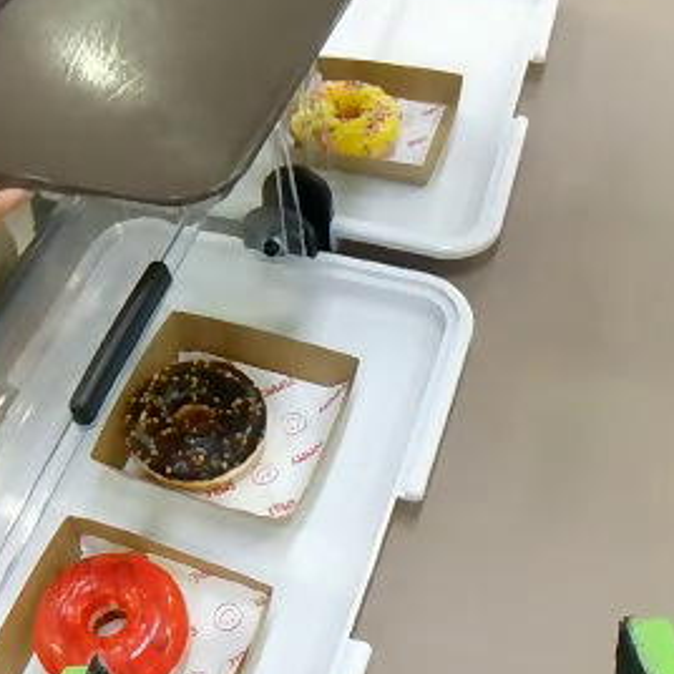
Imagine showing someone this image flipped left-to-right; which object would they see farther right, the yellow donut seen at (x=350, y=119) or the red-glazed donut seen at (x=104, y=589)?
the red-glazed donut
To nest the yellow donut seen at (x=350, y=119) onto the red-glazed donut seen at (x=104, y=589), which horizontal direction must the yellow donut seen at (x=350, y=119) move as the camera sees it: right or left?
left
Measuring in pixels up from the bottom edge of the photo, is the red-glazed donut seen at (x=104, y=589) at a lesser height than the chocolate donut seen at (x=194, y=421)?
yes
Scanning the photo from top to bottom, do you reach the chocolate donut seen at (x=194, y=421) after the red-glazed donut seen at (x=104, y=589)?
no
